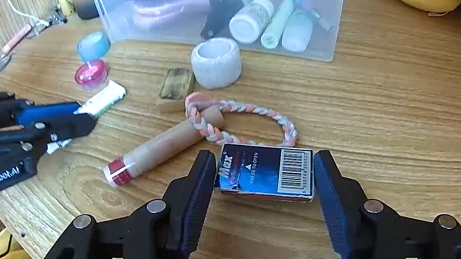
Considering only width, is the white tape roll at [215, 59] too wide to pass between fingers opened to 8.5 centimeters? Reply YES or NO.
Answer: NO
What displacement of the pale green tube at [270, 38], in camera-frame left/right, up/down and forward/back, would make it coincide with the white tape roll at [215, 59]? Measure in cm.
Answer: 4.1 left; 2.2 down; 3.2 back
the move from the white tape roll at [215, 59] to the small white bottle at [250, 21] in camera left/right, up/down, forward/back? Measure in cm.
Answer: 2.3 right; 3.5 up; 2.5 forward
